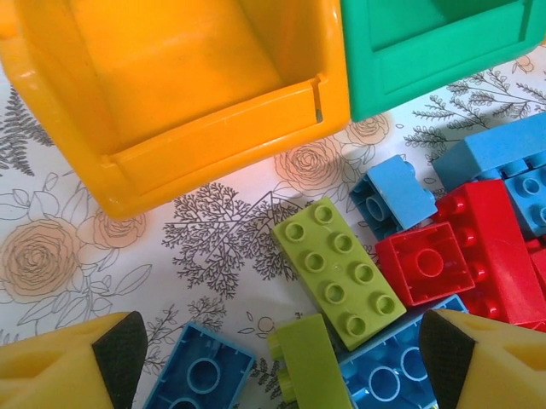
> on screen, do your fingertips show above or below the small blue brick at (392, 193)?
below
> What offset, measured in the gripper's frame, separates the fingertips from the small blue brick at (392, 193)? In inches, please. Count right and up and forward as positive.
(+2.0, +0.4, +2.7)
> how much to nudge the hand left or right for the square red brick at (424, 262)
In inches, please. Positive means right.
+2.6
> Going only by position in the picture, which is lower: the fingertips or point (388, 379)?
point (388, 379)
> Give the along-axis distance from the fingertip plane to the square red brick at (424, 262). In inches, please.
2.2
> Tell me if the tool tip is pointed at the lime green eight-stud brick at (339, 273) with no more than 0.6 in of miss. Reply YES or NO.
NO
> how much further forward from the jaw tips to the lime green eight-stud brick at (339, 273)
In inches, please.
2.0
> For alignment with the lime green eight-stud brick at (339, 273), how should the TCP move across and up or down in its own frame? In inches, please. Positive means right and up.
(+1.1, -0.8)
